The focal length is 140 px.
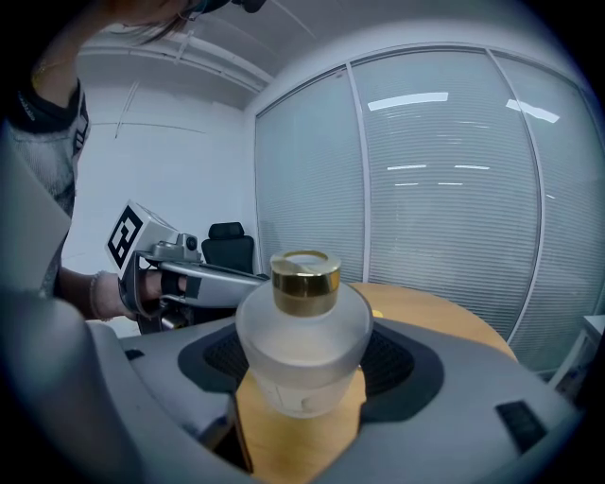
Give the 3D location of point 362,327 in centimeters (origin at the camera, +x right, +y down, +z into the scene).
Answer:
(2.9, 4.2, 6.2)

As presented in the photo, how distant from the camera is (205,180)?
1197 mm

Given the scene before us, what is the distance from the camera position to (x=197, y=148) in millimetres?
1068

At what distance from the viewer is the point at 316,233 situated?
1.064m

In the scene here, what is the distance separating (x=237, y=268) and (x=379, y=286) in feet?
4.119

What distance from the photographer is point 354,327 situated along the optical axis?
0.201ft

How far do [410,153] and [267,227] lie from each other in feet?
4.213

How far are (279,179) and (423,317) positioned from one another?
1.355 meters

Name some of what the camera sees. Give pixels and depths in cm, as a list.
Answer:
- container (303, 345): 5.3 cm

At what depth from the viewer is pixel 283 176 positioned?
3.816 feet

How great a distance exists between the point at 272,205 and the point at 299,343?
133.4cm

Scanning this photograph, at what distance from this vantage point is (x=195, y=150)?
3.470ft

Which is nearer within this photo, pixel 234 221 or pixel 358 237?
pixel 358 237

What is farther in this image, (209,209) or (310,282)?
(209,209)

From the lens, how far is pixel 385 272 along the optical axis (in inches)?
31.76

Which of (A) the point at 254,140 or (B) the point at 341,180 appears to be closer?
(B) the point at 341,180

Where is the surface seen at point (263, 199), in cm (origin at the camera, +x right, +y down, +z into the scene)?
(-41.2, -43.6, 135.8)

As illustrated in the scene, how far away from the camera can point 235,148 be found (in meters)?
1.385
